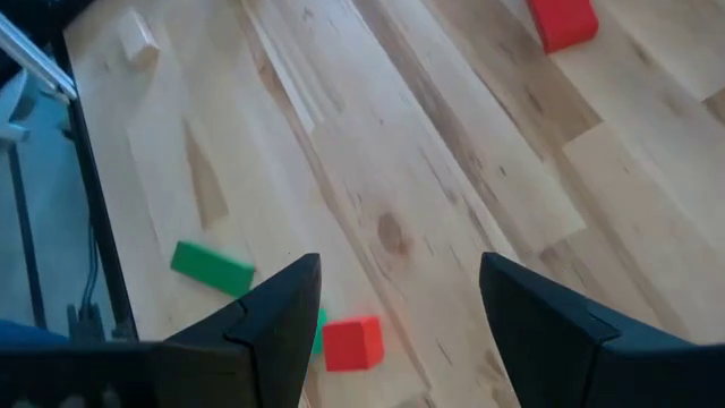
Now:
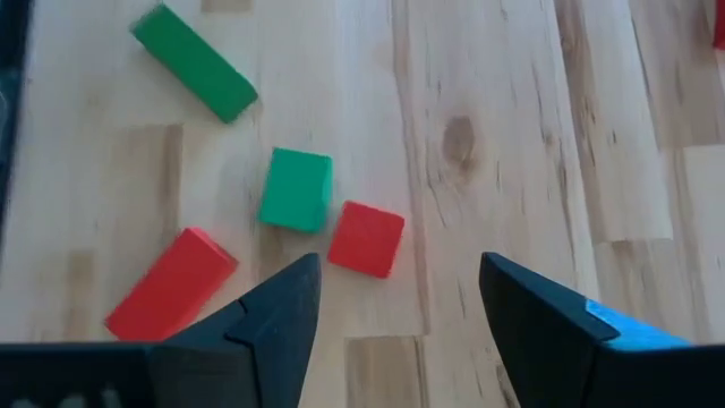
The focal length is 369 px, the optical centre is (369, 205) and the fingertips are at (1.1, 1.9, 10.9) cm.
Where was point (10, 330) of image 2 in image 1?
out of view
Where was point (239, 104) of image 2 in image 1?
[246, 283]
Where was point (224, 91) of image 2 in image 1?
[236, 280]
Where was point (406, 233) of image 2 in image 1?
[383, 323]
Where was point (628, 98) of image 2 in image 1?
[498, 132]
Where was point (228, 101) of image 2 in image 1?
[239, 285]
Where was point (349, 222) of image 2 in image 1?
[335, 338]
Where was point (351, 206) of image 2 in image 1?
[329, 327]
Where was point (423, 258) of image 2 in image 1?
[403, 333]
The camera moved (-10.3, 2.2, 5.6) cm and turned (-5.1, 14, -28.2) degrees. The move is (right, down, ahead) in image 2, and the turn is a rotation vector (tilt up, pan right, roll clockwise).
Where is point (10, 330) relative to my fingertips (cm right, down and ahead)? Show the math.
In image 1: out of view, so can't triangulate
Depth by eye ≈ 18.6 cm
Right of the camera ≈ -18.3 cm
Down from the camera ≈ 6.4 cm
From the fingertips = (right, down, depth) - fingertips = (-18.3, 6.4, 18.6) - (1.1, 1.9, 10.9) = (-19.4, 4.5, 7.7) cm
Between the fingers? no
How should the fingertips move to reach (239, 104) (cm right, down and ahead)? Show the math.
In image 1: (246, 283)
Lens distortion: small
Corrected for the turn = (246, 283) rotated by (5.1, -14, 28.2) degrees = (121, 159)
Parallax in x = 121 - 239 = -118 px
Pixels from centre = 121 - 369 = -248 px
Depth = (focal length * move right - pixels from centre * move ahead) / parallax = (369 * (-10.3) - (-248) * 5.6) / (-118) = (-3800.7 - (-1388.8)) / (-118) = -2411.9 / (-118) = 20.4 cm
Right of the camera = (x - centre x) * depth / focal length = (239 - 369) * 20.4 / 369 = -7.2 cm
Down from the camera = (y - centre y) * depth / focal length = (104 - 205) * 20.4 / 369 = -5.6 cm
From the fingertips = (right, down, depth) - fingertips = (-7.2, -5.6, 20.4) - (1.1, 1.9, 10.9) = (-8.3, -7.5, 9.5) cm
Between the fingers? no
